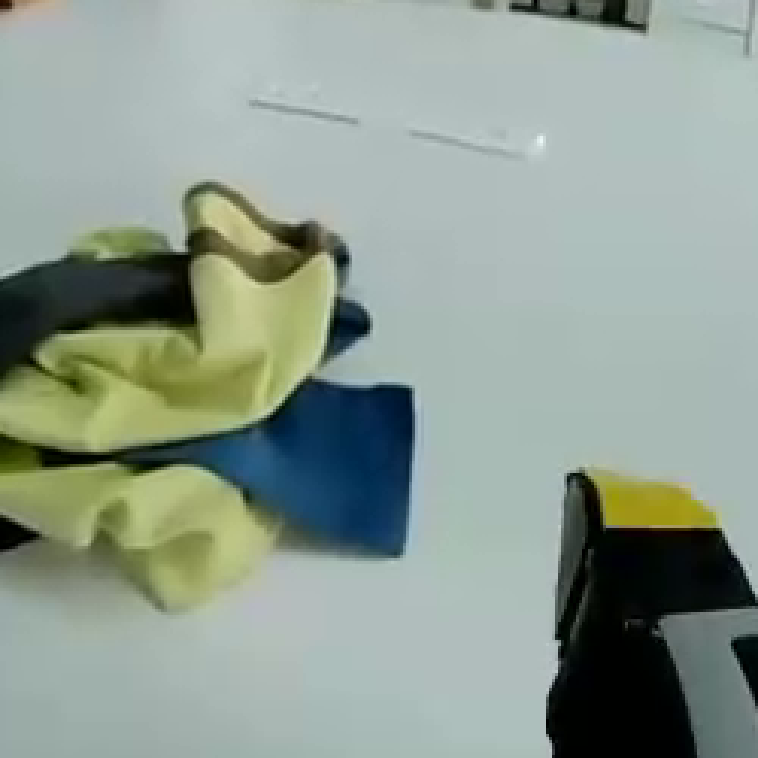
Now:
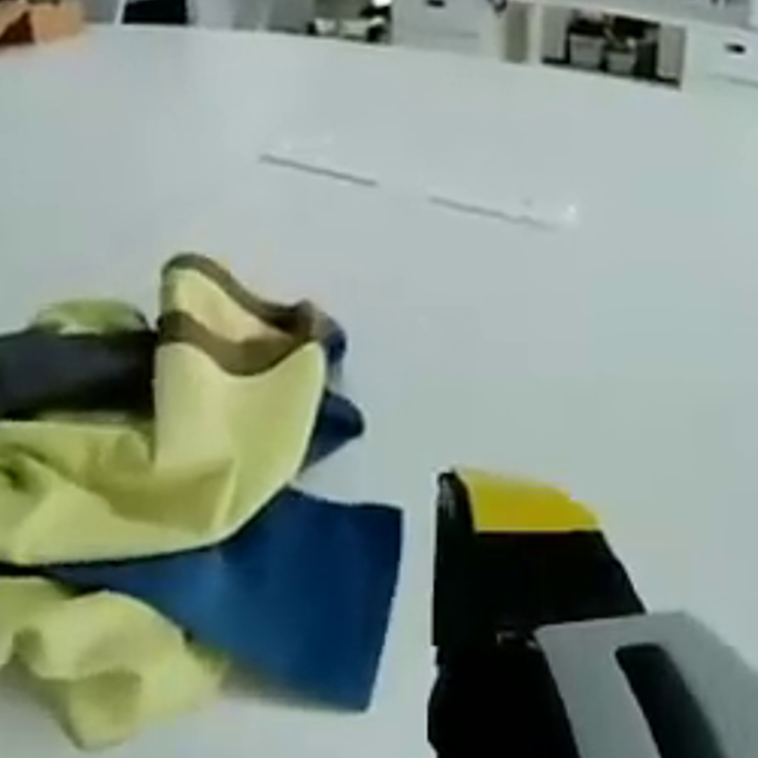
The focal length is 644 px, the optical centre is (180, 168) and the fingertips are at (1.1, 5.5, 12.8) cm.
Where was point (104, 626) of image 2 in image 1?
[176, 495]
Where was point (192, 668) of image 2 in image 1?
[252, 528]
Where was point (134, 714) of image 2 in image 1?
[207, 571]
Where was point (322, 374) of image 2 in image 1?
[333, 281]
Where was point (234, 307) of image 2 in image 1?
[252, 226]
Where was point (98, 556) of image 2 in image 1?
[160, 439]
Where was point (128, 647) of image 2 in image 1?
[199, 511]
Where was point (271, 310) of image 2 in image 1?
[281, 230]
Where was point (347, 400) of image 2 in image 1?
[355, 303]
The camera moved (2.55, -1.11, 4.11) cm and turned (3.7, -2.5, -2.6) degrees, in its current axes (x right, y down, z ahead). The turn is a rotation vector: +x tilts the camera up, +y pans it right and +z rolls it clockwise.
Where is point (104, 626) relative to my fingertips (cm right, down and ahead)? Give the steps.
Match in image 1: (176, 495)
Lens distortion: too large to triangulate
Depth by eye ≈ 16.5 cm
Right of the camera ≈ -2.4 cm
Down from the camera ≈ 14.4 cm
From the fingertips = (right, down, depth) − fingertips = (-2.4, 14.4, 16.5) − (1.1, 5.5, 12.8) = (-3.5, 8.9, 3.7) cm
Between the fingers? no
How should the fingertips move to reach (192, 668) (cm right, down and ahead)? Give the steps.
Match in image 1: (252, 528)
Lens distortion: too large to triangulate
Depth by eye ≈ 16.7 cm
Right of the camera ≈ 0.4 cm
Down from the camera ≈ 16.6 cm
From the fingertips = (right, down, depth) − fingertips = (0.4, 16.6, 16.7) − (1.1, 5.5, 12.8) = (-0.7, 11.1, 3.9) cm
Between the fingers? no
